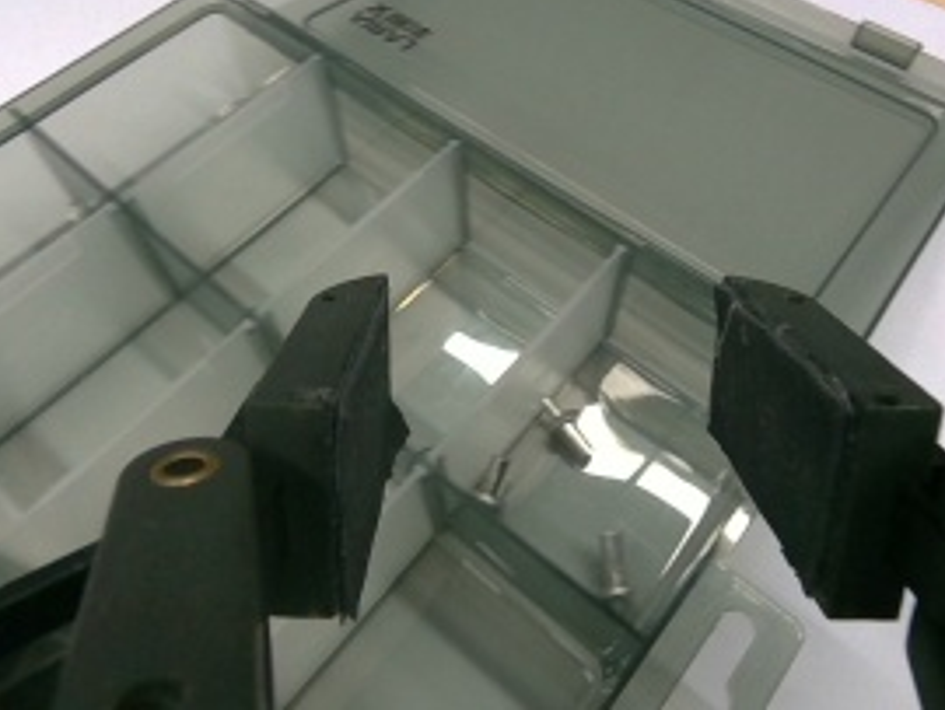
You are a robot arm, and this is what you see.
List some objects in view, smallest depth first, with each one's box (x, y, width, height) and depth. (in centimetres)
1. small metal screw: [598, 532, 32, 66], 17.0 cm
2. small metal screw: [472, 455, 39, 52], 17.6 cm
3. small metal screw: [539, 399, 56, 70], 18.4 cm

